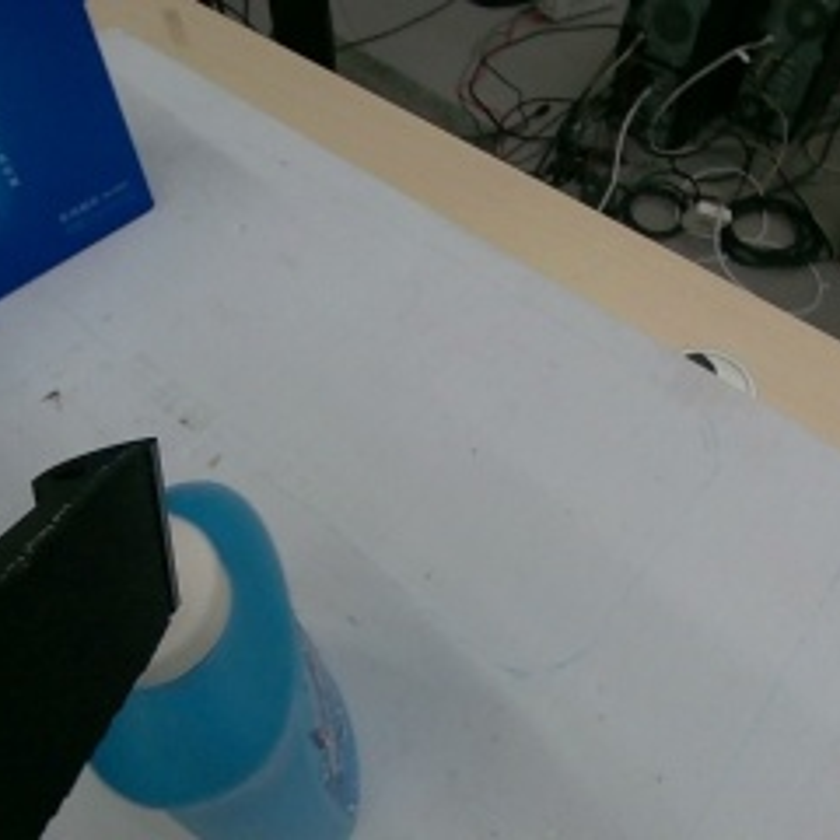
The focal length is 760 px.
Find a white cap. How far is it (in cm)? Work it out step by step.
Position in the image: (201, 621)
Edge pixels: (177, 677), (205, 536)
Size in the image = sqrt((205 - 177)^2 + (677 - 536)^2) = 144 px
Physical size: about 2.8 cm
Depth = focal length * physical size / size in the image = 760 * 2.8 / 144 = 14.8 cm
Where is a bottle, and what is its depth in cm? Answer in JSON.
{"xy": [225, 750], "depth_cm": 16.3}
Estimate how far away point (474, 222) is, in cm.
51.5
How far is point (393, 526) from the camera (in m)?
0.366
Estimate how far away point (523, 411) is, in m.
0.405
